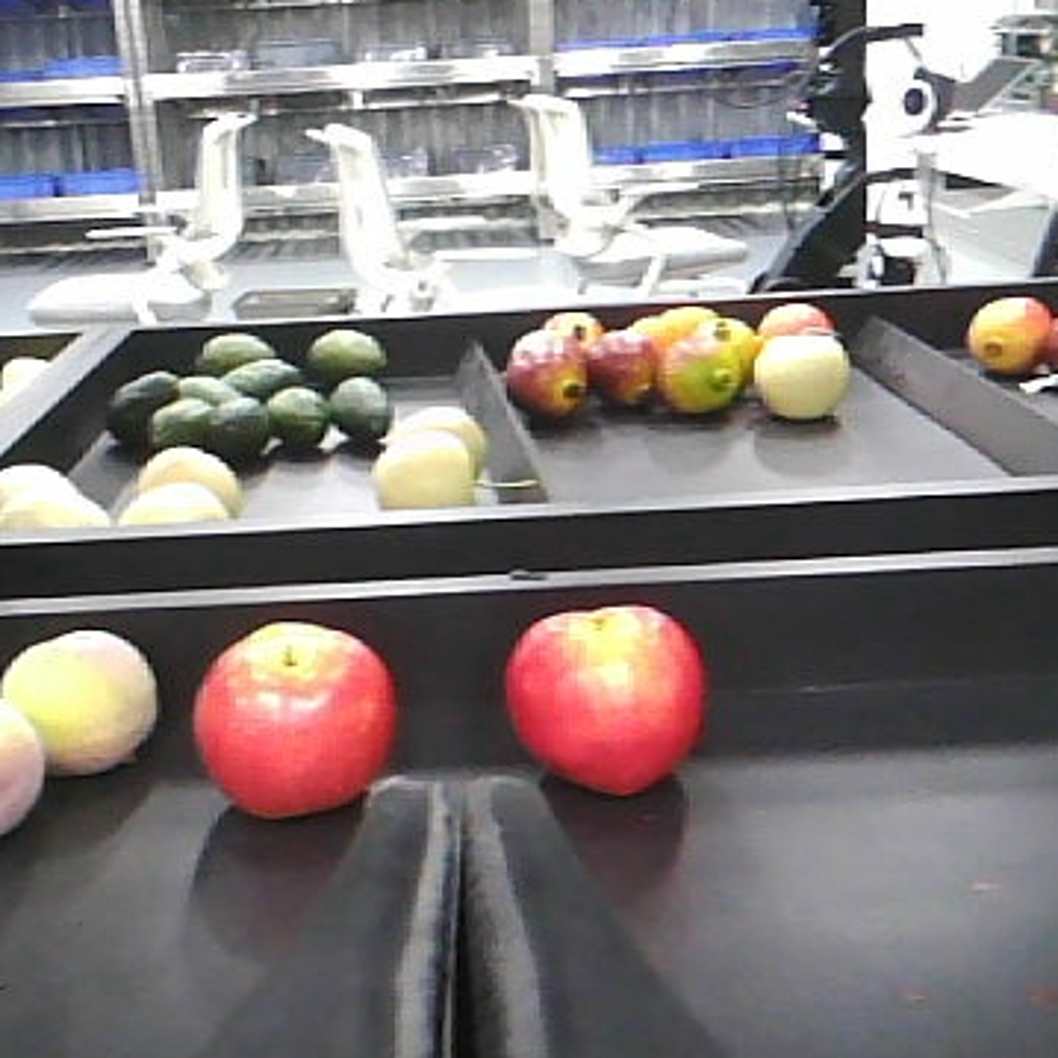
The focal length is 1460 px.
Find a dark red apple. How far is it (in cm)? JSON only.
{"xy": [608, 688], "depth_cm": 69.0}
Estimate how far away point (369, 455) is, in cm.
131.9
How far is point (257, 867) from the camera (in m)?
0.680
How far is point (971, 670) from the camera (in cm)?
82.6
